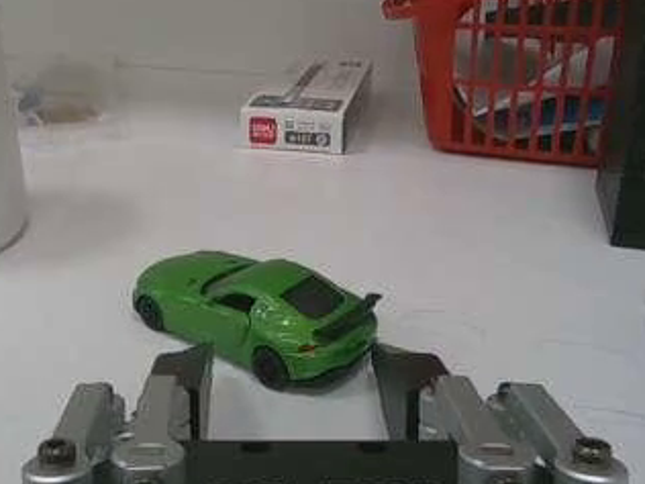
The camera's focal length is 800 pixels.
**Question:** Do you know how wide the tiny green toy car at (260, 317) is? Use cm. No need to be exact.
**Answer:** 4cm

